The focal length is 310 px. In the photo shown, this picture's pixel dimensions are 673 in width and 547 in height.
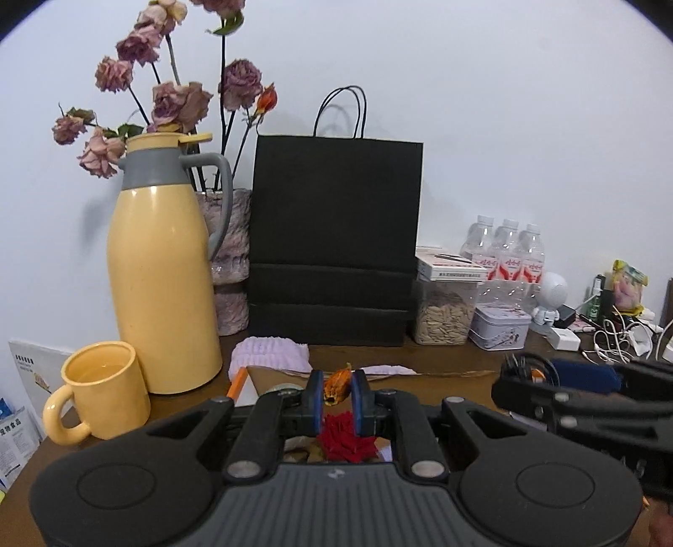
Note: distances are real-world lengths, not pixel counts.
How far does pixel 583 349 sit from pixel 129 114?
1.055 m

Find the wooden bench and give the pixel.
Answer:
(454, 358)

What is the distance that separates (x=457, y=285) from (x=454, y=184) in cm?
21.4

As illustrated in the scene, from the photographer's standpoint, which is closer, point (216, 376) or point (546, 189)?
point (216, 376)

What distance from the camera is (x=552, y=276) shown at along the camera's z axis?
0.555 metres

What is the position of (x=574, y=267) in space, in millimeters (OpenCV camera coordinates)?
(577, -89, 597)

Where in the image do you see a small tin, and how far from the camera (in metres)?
[499, 330], 0.489 metres

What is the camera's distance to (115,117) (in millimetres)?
446

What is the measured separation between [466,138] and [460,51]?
0.196m

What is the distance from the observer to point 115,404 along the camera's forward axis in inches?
9.69

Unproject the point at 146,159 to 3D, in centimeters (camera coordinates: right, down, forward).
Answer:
(-21.3, -16.1, 27.3)

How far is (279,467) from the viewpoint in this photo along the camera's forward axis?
0.197 ft

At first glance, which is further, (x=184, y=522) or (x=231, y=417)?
(x=231, y=417)

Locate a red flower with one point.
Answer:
(347, 436)

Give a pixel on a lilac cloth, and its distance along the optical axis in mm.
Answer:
[269, 356], 356 mm

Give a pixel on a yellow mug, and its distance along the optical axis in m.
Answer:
[99,391], 0.230 m

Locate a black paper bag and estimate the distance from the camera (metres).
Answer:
(337, 236), 0.456 metres

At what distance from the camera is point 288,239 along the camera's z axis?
458 mm

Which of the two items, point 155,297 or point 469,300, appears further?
point 469,300

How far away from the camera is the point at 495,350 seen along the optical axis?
0.499 metres

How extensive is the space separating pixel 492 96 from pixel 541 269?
0.370 meters

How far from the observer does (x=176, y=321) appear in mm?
324

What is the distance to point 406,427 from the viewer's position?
7.8 centimetres
